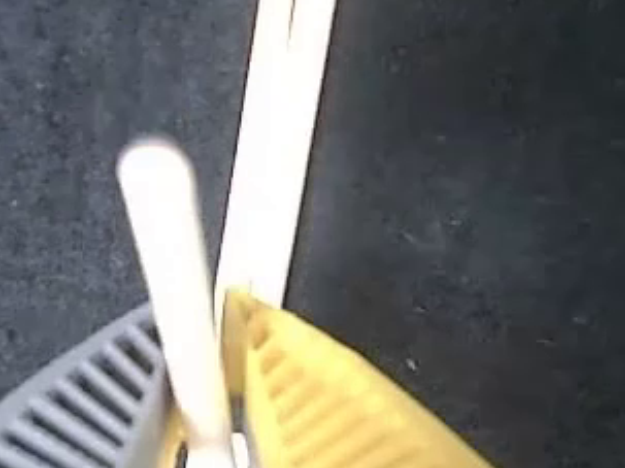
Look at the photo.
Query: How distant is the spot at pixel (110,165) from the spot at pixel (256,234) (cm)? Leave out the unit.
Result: 2.6
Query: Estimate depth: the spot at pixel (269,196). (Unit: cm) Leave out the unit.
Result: 15.0
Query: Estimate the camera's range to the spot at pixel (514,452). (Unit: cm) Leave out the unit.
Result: 18.0
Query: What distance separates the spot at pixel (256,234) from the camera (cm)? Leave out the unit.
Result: 15.3
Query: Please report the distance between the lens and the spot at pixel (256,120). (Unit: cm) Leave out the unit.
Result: 14.3
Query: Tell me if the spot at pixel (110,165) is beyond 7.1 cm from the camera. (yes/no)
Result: Yes.
